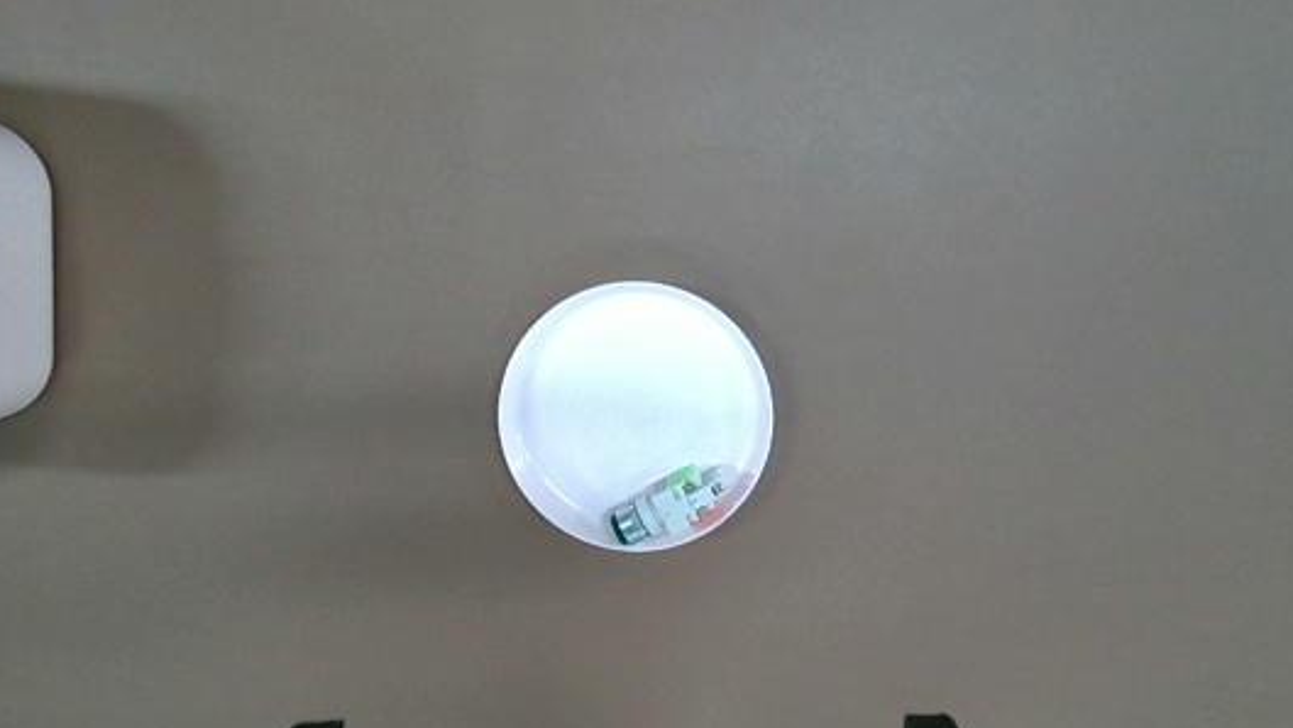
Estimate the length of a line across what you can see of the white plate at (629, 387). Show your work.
Real span ≈ 18.3 cm
Opposite edges: (499, 416), (771, 416)
Apparent span = 771 − 499 = 272 px
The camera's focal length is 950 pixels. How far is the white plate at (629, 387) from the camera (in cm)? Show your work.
Depth = focal length × real span / apparent span = 950 × 18.3 / 272 = 63.9 cm
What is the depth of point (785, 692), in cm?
68.5
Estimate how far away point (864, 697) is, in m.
0.69
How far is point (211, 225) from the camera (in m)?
0.63
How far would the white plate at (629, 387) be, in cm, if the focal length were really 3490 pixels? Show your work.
Depth = focal length × real span / apparent span = 3490 × 18.3 / 272 = 234.8 cm
